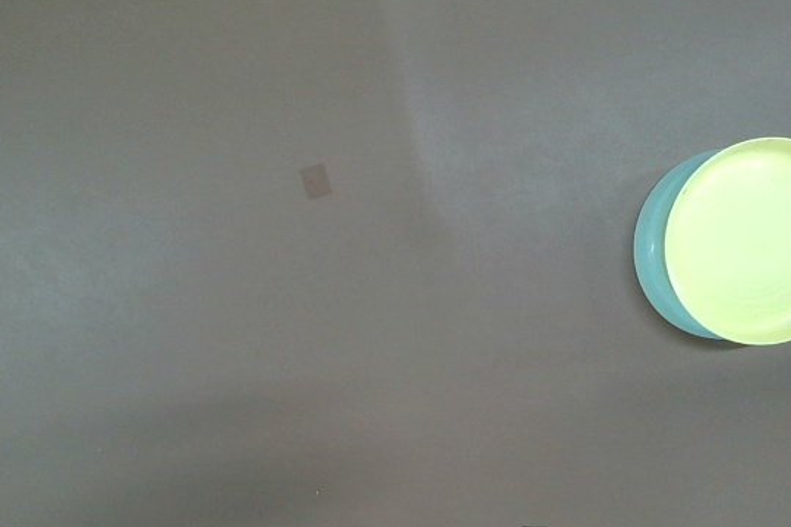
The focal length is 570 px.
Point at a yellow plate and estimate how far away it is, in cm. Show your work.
Location: (762, 220)
Endpoints: (760, 139), (760, 343)
Size in pixels = 343 − 139 = 204 px
Actual size ≈ 18.3 cm
Depth = focal length × actual size ÷ size in pixels = 570 × 18.3 ÷ 204 = 51.1 cm
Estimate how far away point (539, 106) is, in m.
0.527
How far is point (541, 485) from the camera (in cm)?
56.5
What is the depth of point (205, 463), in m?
0.566
